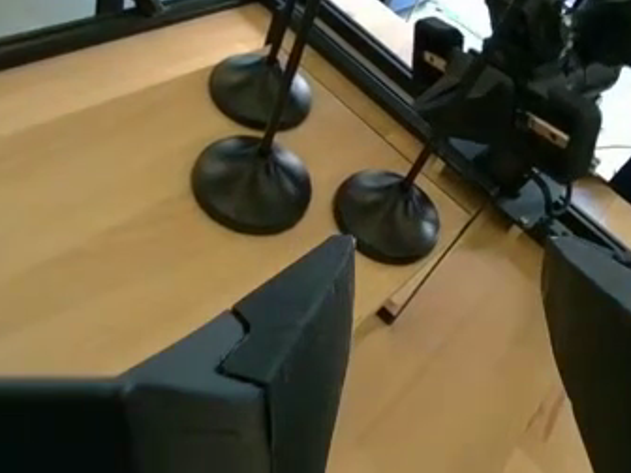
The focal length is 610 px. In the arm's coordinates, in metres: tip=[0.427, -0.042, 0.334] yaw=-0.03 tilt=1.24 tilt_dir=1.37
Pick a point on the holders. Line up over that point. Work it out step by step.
Holders: pixel (252, 183)
Going straight down, the gripper lands: below the picture
Error right in the picture ≈ -0.017 m
Error up in the picture ≈ 0.173 m
Picture right, in the arm's axes = (cos(yaw), sin(yaw)) = (cos(-0.03), sin(-0.03)) = (1.000, -0.030)
Picture up, in the arm's axes = (-sin(yaw), cos(yaw)) = (0.030, 1.000)
Move = error right × picture right + error up × picture up = -0.017 × (1.000, -0.030) + 0.173 × (0.030, 1.000) = (-0.012, 0.174) m
Goal = tip + move = (0.427, -0.042) + (-0.012, 0.174) = (0.415, 0.132) m
Length of the move = √((-0.012)² + 0.174²) = 0.174 m
Lined up before the move (within 0.02 m)? 0.174 ≥ 0.02, so no
